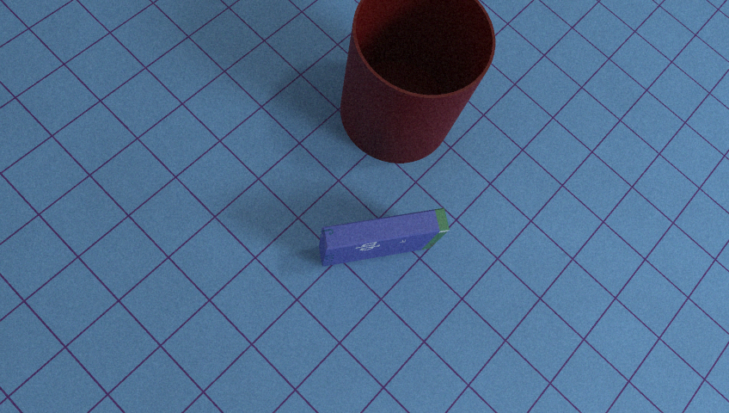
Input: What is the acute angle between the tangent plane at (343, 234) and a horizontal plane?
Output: 0 degrees.
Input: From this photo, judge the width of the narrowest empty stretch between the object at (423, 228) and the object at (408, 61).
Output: 41 mm.
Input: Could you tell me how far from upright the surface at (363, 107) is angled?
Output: 0 degrees.
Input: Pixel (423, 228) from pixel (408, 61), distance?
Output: 122 mm.
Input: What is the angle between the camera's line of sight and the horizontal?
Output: 71 degrees.
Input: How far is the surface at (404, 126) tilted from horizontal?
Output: 90 degrees.
